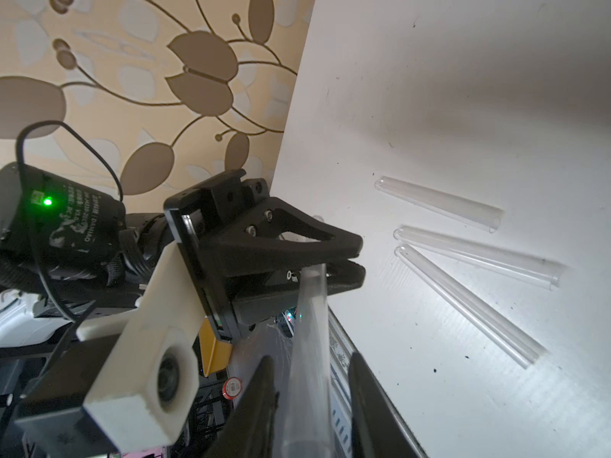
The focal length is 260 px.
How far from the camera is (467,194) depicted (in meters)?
0.243

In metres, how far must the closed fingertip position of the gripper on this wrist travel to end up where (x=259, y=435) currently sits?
0.028

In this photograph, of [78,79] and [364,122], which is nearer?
[364,122]

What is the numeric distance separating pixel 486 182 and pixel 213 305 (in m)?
0.246

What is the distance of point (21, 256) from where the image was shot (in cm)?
15.8

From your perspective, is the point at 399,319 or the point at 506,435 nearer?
the point at 506,435

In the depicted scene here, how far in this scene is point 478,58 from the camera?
23.7 cm

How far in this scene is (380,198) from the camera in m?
0.330

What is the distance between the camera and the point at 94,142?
1.692 feet

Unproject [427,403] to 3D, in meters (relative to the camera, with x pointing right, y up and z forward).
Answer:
(0.128, -0.171, 0.272)

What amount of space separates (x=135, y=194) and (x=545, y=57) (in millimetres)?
708

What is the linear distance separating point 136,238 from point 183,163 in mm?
465

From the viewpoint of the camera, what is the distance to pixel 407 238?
11.67 inches

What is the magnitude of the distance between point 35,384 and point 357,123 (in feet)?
1.248

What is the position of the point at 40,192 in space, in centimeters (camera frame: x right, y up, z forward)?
(-16.5, 2.1, 15.9)

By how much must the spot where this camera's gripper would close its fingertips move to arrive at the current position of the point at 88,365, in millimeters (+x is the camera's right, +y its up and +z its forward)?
(-84, 0, 3)

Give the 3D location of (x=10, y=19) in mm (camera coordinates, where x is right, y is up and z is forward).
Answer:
(-459, 303, 393)

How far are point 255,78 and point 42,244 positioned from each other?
1.792 feet

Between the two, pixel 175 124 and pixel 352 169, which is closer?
pixel 352 169

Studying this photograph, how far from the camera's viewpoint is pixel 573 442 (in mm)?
182

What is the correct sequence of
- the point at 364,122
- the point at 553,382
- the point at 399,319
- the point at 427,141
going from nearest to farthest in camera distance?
the point at 553,382 → the point at 427,141 → the point at 399,319 → the point at 364,122

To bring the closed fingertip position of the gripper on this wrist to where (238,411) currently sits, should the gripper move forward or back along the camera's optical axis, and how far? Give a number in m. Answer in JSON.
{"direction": "back", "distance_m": 0.027}

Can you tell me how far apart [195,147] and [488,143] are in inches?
22.71

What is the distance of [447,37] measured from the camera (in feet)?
0.858

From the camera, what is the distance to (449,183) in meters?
0.257

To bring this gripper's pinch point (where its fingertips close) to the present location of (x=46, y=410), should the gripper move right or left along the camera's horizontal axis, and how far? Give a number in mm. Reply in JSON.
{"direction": "left", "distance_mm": 91}

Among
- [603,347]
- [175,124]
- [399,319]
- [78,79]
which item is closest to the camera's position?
[603,347]
